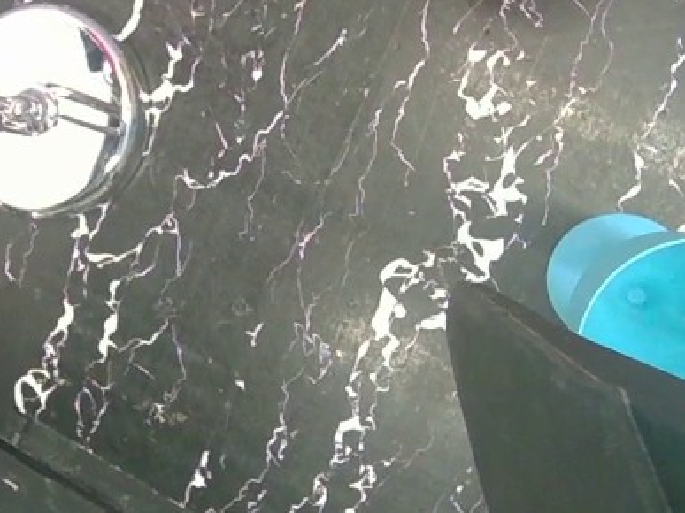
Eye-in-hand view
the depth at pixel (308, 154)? Around 47 cm
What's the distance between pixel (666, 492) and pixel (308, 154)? Around 41 cm
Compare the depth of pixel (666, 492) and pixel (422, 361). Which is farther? Pixel (422, 361)
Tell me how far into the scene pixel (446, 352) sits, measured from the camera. Around 47 cm
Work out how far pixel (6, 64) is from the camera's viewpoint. Around 47 cm
